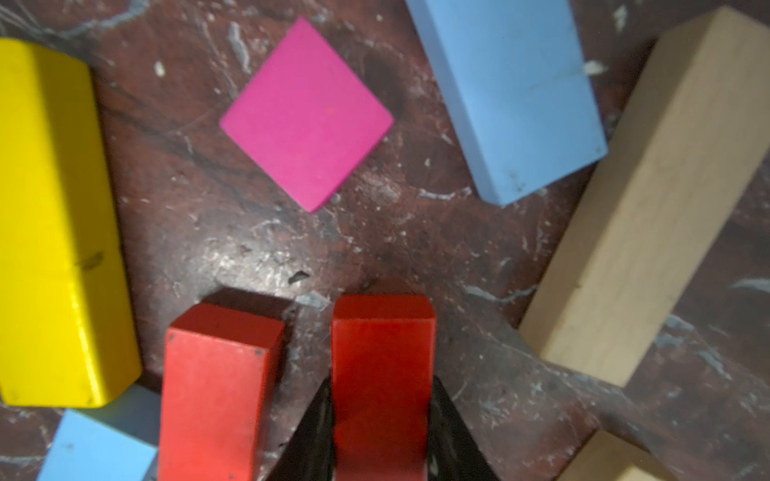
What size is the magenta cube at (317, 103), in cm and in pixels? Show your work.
Physical span ≈ 3.0 cm
Opposite edges: (258, 165), (351, 69)
Span in the image = sqrt((351 - 258)^2 + (165 - 69)^2) = 134 px
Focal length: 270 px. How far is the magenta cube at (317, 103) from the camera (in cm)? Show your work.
Depth = focal length * physical span / span in the image = 270 * 3.0 / 134 = 6.0 cm
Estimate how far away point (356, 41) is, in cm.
7.4
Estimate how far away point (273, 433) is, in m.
0.102
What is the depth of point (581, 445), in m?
0.105
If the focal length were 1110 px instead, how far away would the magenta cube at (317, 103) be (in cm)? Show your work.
Depth = focal length * physical span / span in the image = 1110 * 3.0 / 134 = 24.9 cm
